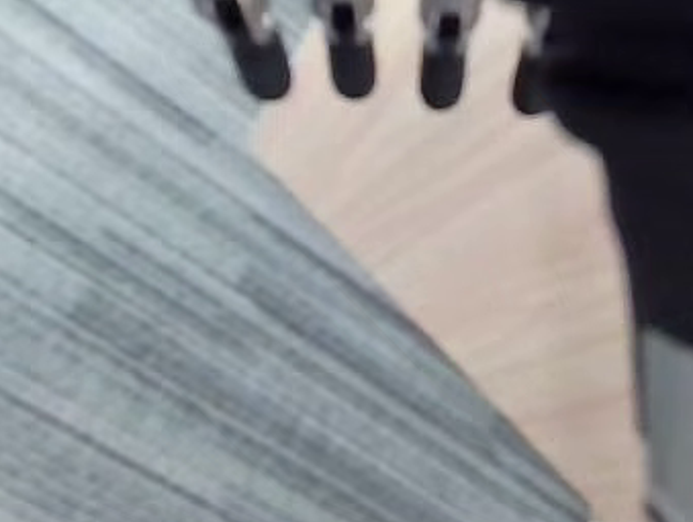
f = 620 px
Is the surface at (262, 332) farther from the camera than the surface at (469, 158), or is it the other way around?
the surface at (262, 332)

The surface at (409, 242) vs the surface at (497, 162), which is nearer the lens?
the surface at (497, 162)

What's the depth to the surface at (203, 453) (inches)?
Approximately 16.9 inches.

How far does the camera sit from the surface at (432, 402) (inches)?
19.9 inches.

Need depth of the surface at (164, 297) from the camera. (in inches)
Estimated at 17.9 inches.

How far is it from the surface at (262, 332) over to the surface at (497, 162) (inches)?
Roughly 9.3 inches in a straight line.

